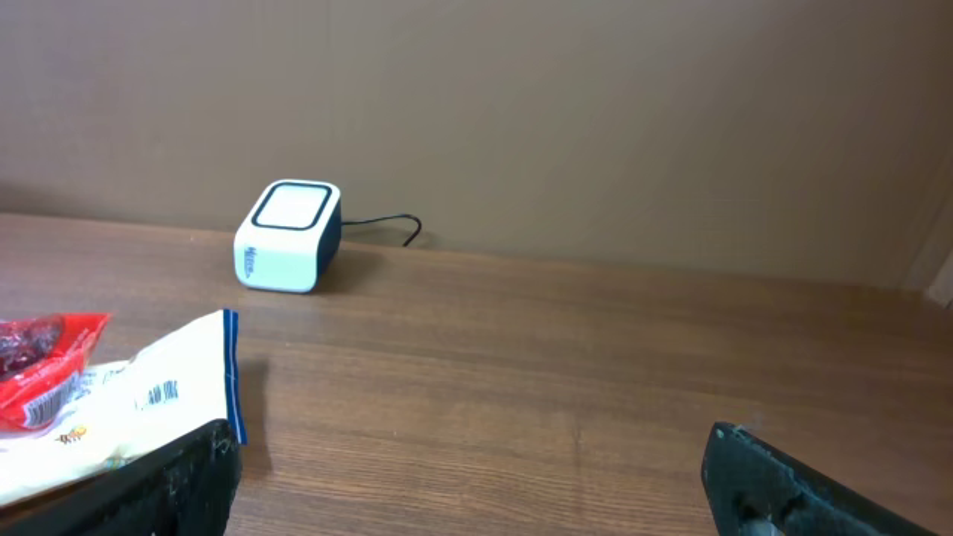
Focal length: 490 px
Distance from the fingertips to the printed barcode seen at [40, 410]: 0.31 m.
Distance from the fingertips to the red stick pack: 0.35 m.
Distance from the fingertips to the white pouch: 0.29 m.
